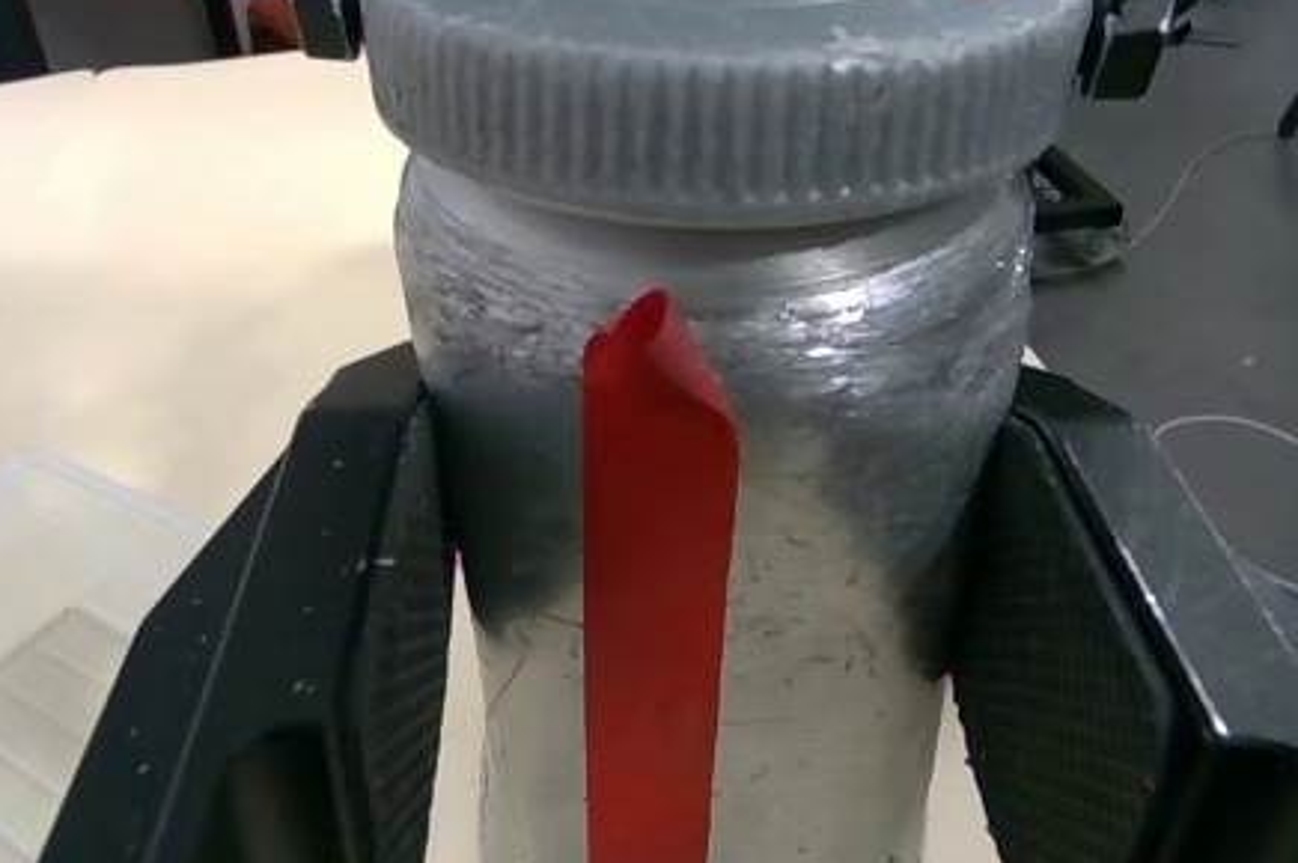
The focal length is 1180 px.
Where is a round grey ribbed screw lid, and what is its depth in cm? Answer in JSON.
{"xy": [721, 43], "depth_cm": 6.1}
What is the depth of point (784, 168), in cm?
6.1
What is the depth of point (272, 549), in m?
0.070
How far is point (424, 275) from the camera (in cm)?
7.8
